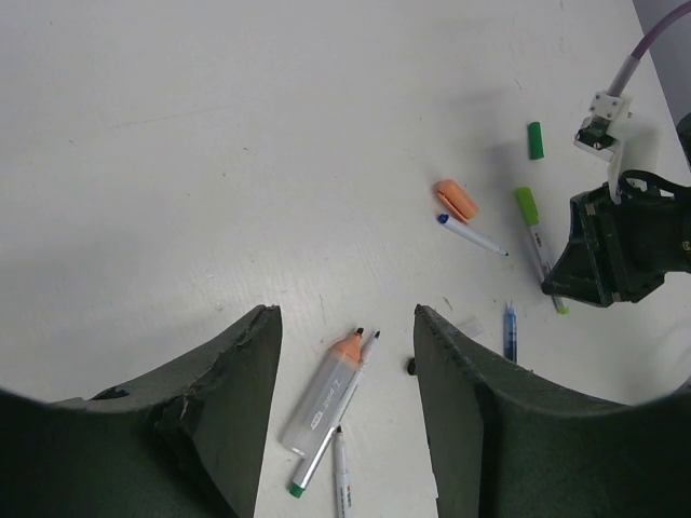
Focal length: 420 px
(1) Left or right of the claw is the white pen at [457, 227]?
Solution: right
(2) I need the distance between the fingertips and the green cap at [524, 194]. (Unit: cm) Leave out the unit.
Solution: 34.9
(3) Teleop check — nudging the hand 30 cm forward, would it still be short of the blue-ended pen at [510, 318]? True or false?
Solution: False.
(4) Robot, is the orange cap at [459, 204] under 20 cm from your finger tips? True or false?
Solution: False.
(5) What is the projected distance from the fingertips to the white pen at [457, 227] along the approach direction, in cm? Leave out the unit.
Solution: 19.5
(6) I need to line up with the blue-ended pen at [510, 318]. How far sideways, in cm? Leave out the unit. Positive means right.
Solution: 15.7
